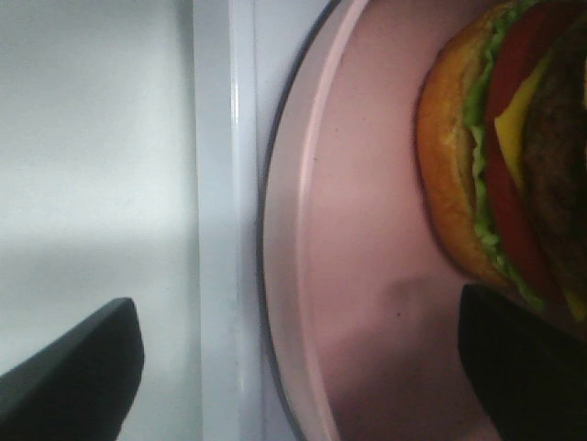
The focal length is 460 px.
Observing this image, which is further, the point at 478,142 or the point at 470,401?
the point at 470,401

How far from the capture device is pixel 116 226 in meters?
0.16

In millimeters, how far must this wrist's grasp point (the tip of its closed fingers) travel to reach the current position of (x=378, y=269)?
52

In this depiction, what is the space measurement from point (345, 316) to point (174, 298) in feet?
0.21

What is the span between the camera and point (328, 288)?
0.484 feet

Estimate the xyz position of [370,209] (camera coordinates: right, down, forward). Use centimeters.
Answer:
(2.6, 0.2, 15.6)

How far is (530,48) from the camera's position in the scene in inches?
5.58

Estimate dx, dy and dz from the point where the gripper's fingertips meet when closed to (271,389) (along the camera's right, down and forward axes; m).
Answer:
(-0.011, 0.017, 0.024)

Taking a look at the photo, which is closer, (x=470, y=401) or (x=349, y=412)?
(x=349, y=412)

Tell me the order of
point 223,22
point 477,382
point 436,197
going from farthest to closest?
1. point 436,197
2. point 223,22
3. point 477,382

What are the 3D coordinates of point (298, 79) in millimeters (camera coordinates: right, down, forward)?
(1, -32, 119)

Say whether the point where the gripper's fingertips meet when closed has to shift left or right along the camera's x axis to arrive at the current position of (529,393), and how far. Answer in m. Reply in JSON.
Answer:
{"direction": "right", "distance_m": 0.042}

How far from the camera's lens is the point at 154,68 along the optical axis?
167 millimetres

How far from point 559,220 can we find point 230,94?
0.10 metres

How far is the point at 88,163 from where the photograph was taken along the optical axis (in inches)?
6.09

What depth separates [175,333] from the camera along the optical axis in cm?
17.2

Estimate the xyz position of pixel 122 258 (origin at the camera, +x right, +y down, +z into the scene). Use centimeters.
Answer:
(-6.0, 1.9, 16.1)

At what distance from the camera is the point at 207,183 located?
0.15 m

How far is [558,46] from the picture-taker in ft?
0.47

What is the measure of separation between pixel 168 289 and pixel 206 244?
35 mm

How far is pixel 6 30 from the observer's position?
5.57 inches

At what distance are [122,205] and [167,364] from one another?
6.1 centimetres

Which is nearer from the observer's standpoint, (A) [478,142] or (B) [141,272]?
(A) [478,142]

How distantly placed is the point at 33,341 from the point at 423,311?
0.13 meters

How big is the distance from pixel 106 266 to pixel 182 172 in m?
0.04

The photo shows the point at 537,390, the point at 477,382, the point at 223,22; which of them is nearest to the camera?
the point at 537,390

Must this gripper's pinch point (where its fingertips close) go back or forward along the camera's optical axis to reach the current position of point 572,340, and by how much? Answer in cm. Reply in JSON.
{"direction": "back", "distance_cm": 2.7}
